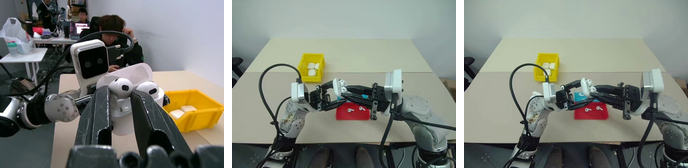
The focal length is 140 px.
Q: Could you figure out which of pixel x=122, y=120 and the earbud at pixel x=120, y=88 is farther away?
A: Pixel x=122, y=120.
Q: How far is the earbud at pixel x=120, y=88 to pixel x=21, y=102? A rough figure will do.
A: 10in.
Q: Can you estimate how far pixel x=103, y=51 is from pixel x=46, y=117? A rough figure will do.
A: 7in.
Q: What distance separates pixel x=21, y=102 from the camera? A rough figure will do.
A: 11in.
Q: How far is pixel x=76, y=95 from me, looking through this camera? A rough figure will do.
A: 10in.
Q: Could you estimate how far pixel x=178, y=116 is from the camera? A rough figure will do.
A: 16in.
